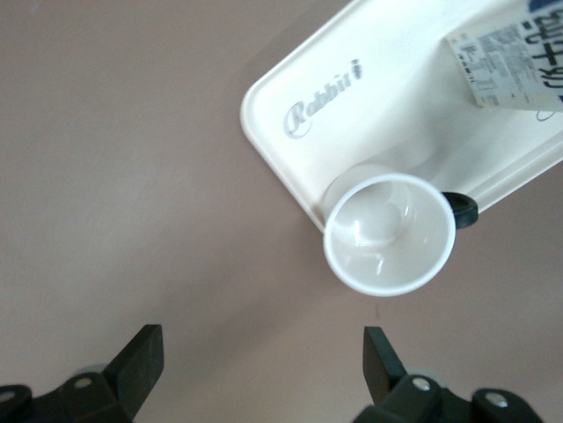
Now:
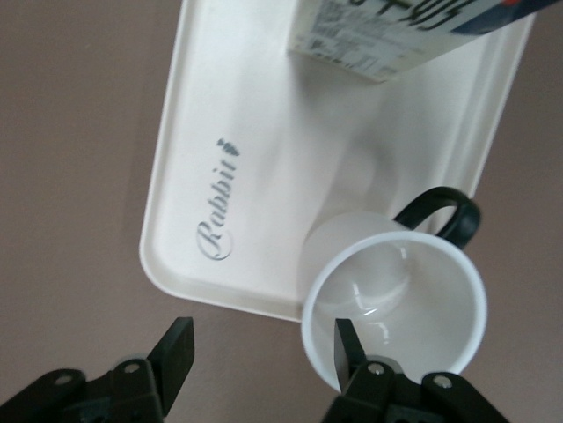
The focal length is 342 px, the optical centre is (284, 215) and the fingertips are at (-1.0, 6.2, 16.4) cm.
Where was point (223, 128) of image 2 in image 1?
[365, 53]
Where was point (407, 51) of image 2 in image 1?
[520, 94]
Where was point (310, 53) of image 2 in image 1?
[456, 51]
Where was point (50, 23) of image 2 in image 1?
out of view
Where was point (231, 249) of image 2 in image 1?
[303, 135]
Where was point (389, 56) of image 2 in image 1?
[504, 90]
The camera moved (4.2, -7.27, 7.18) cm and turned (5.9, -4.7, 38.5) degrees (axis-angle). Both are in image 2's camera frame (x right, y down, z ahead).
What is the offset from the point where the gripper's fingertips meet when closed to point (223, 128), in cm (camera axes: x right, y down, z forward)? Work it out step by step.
Same point in image 1: (365, 53)
Lens distortion: small
With the camera's turn undone = (365, 53) rotated by (-5.9, 4.7, -38.5) degrees = (285, 68)
Parallax in x = 285 - 223 = 62 px
Pixels from centre = 285 - 284 = 1 px
Depth = (focal length × move right - pixels from centre × move ahead) / parallax = (342 × 4.2 - 1 × 7.18) / 62 = (1436.4 - 7.18) / 62 = 1429.22 / 62 = 23.1 cm
Right of the camera = (x - centre x) × depth / focal length = (223 - 284) × 23.1 / 342 = -4.1 cm
Down from the camera = (y - centre y) × depth / focal length = (128 - 215) × 23.1 / 342 = -5.9 cm
From the fingertips = (right, down, depth) - fingertips = (-4.1, -5.9, 23.1) - (-1.0, 6.2, 16.4) = (-3.1, -12.1, 6.7) cm
Between the fingers? no
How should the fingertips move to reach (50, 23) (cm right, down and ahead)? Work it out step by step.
Same point in image 1: out of view, so can't triangulate
Estimated depth ≈ 22.3 cm
Right of the camera ≈ -15.4 cm
Down from the camera ≈ -12.6 cm
From the fingertips = (right, down, depth) - fingertips = (-15.4, -12.6, 22.3) - (-1.0, 6.2, 16.4) = (-14.4, -18.8, 5.9) cm
Between the fingers? no
